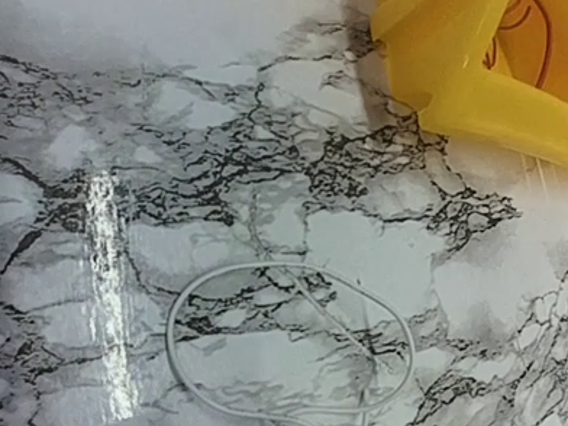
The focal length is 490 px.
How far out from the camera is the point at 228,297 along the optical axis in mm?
142

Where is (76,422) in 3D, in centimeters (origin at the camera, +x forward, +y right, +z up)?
(11.1, -5.5, -5.4)

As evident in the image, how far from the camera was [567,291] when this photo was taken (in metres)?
0.228

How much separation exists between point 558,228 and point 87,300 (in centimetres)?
23.5

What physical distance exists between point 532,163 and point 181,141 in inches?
7.54

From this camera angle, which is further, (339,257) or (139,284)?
(339,257)

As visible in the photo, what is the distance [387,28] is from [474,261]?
0.345 feet

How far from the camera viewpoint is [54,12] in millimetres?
138

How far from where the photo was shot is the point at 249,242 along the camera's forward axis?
15.0 centimetres

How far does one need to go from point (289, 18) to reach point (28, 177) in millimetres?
116

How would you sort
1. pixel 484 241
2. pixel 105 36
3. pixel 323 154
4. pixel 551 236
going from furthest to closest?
pixel 551 236
pixel 484 241
pixel 323 154
pixel 105 36

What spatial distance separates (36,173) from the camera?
0.124m

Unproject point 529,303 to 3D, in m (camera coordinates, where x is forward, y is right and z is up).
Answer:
(0.209, 0.116, -0.043)

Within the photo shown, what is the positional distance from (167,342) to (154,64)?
0.087 m

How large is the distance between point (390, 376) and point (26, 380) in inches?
4.57

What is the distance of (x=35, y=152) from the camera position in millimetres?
126

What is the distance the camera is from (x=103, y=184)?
0.133m

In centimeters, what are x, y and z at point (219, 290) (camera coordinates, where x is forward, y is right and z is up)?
(14.1, -1.9, -2.3)

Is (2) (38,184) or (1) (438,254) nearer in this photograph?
(2) (38,184)

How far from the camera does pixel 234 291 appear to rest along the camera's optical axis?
0.470 feet

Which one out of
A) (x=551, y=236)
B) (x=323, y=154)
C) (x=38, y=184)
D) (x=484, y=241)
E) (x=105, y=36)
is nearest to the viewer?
(x=38, y=184)

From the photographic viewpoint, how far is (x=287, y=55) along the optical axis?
0.179 m

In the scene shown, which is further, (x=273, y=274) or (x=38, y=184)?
(x=273, y=274)
